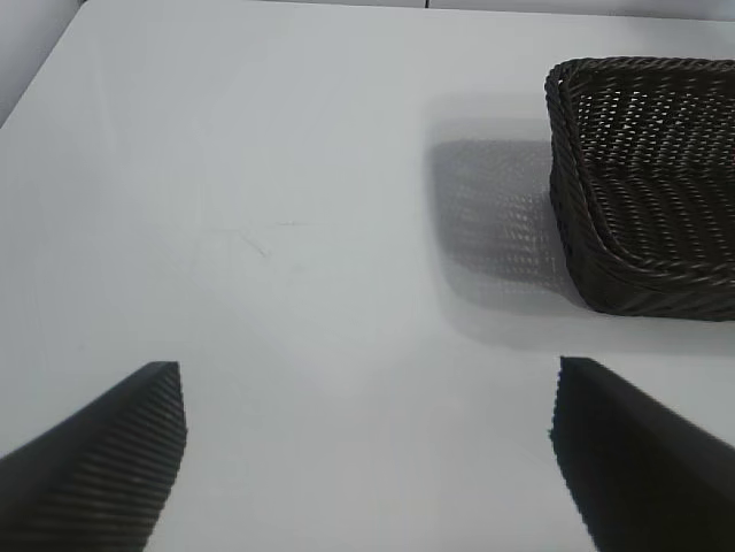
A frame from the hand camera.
how much farther is the point at 689,22 compared to the point at 436,317 10.3 inches
What's the additional depth of the point at 459,100 compared with the point at 565,89? 5.9 inches
I need to know which of the point at 176,359 and the point at 623,528 is farther from the camera. the point at 176,359
The point at 602,258 closer than 9.8 inches to the lens? (Y/N) N
how far away is the point at 436,317 from the point at 602,258 4.6 inches
